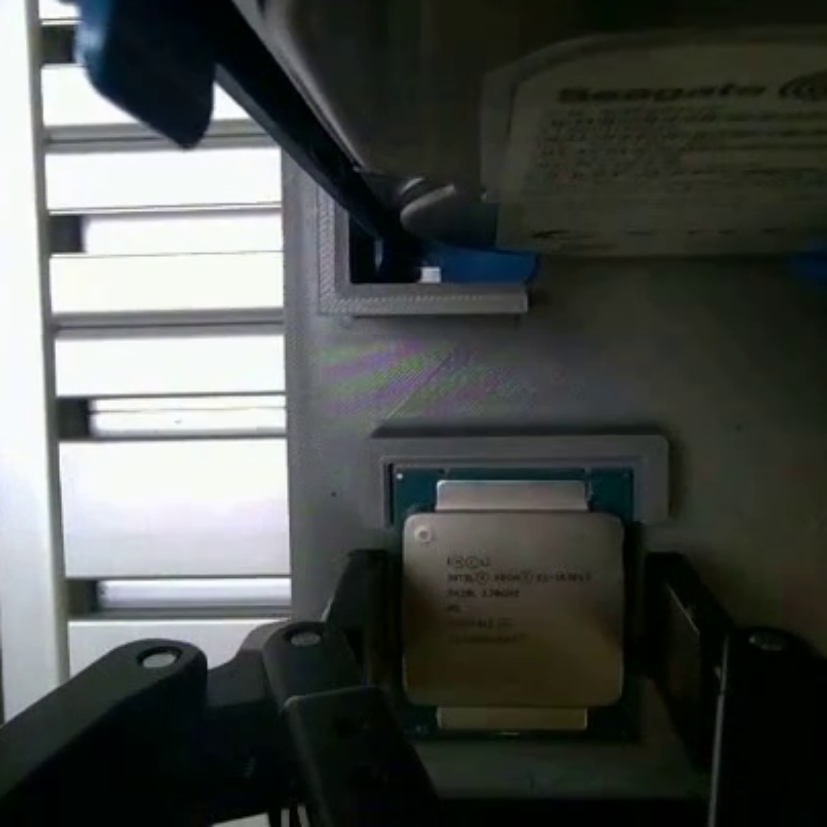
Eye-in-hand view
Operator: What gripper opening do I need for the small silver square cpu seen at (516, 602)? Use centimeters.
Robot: 4.0 cm
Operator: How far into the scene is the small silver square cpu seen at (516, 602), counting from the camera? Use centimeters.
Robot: 14.9 cm
